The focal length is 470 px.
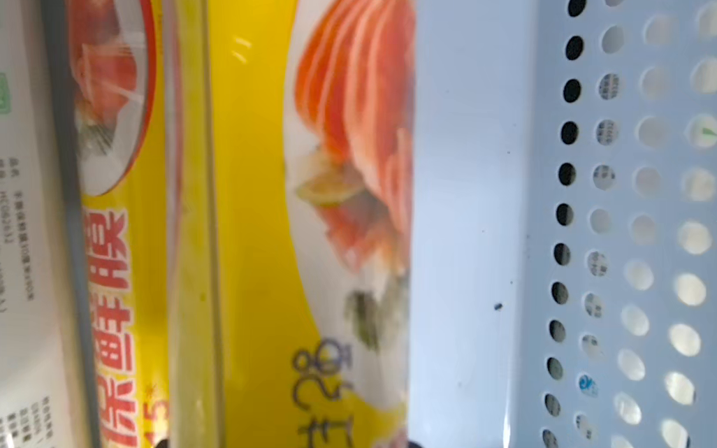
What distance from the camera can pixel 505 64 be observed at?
0.19 m

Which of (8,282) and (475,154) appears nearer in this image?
(8,282)

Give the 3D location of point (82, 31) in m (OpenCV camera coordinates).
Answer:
(-0.069, -0.045, 0.106)

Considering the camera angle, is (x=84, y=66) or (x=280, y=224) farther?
(x=84, y=66)

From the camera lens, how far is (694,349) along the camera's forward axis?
15.8 centimetres

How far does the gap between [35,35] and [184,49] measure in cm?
7.3

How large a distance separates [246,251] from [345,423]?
0.03 meters

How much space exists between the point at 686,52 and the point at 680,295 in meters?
0.07

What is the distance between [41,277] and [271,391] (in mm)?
80

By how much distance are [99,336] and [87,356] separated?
0.051 feet

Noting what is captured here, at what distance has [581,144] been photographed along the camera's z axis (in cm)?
18.3

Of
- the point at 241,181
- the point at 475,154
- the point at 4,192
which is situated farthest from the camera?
the point at 475,154

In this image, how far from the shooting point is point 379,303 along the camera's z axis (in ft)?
0.23

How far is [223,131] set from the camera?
6.4 centimetres

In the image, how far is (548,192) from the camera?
198mm

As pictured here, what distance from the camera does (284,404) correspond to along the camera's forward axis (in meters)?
0.07

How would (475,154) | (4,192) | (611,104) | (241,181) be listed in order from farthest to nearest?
1. (475,154)
2. (611,104)
3. (4,192)
4. (241,181)

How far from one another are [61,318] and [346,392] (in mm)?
88

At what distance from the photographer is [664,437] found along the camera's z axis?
0.17 m

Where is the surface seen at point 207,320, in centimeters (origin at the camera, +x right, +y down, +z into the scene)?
(-2.2, 1.3, 6.6)

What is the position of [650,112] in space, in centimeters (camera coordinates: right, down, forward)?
(8.8, -3.3, 15.9)

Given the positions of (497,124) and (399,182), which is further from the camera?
(497,124)

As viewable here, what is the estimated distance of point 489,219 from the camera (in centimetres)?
20.2
